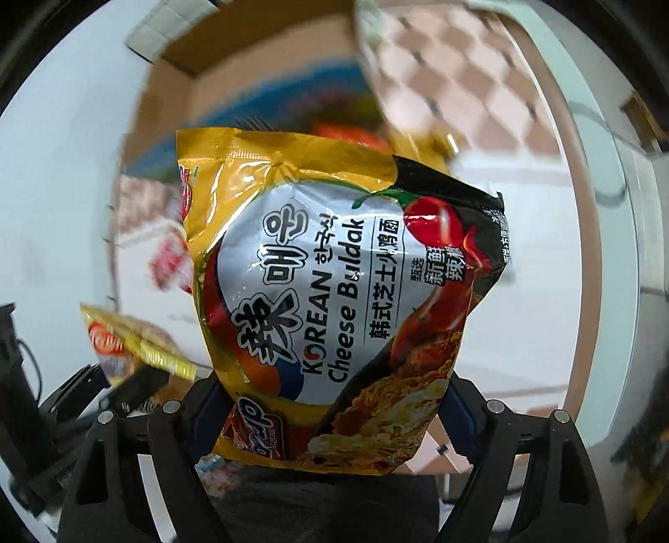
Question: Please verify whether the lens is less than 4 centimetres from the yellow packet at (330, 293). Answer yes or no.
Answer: No.

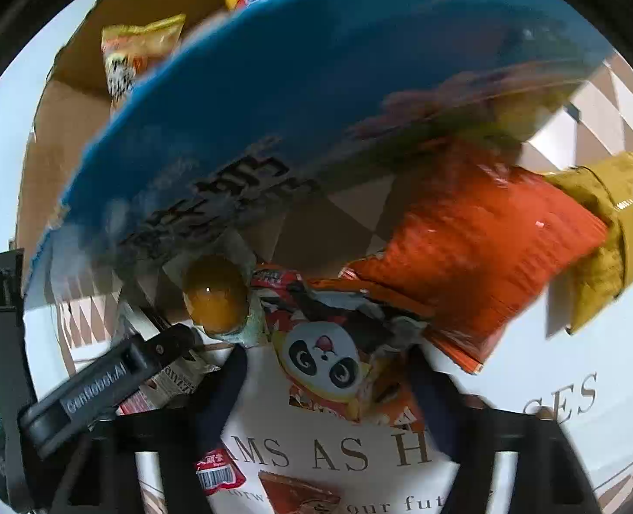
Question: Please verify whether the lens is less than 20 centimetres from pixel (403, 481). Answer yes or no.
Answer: Yes.

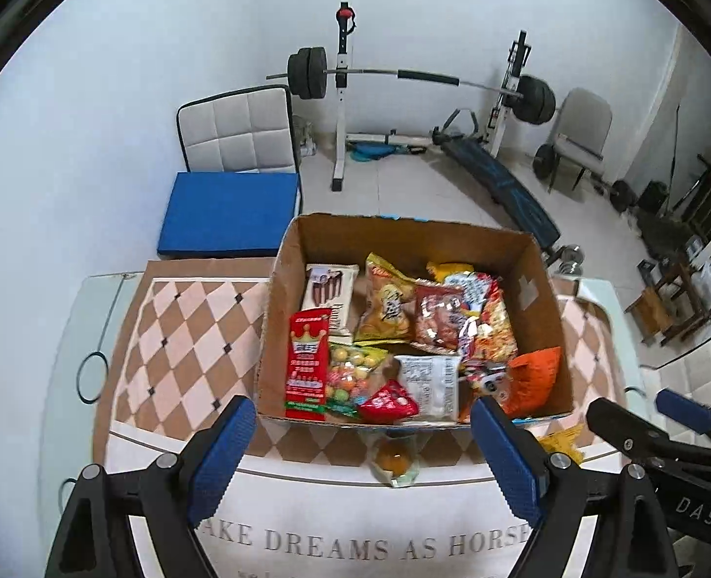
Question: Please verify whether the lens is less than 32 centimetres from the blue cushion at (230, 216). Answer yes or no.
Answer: No.

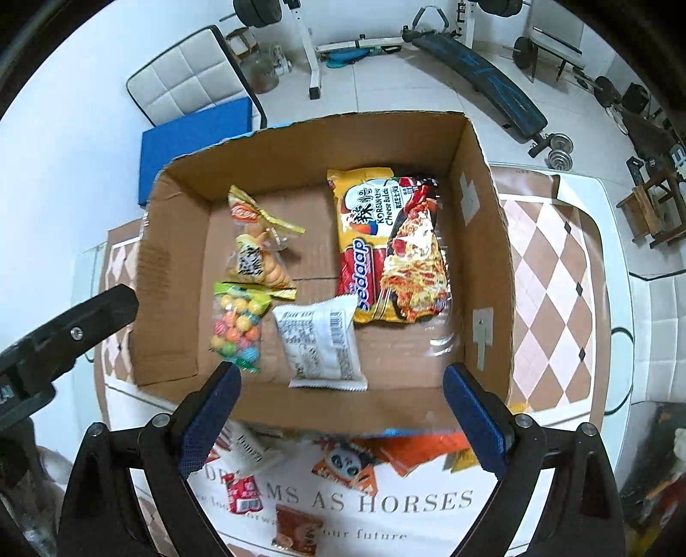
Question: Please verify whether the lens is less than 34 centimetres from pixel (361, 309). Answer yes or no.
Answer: Yes.

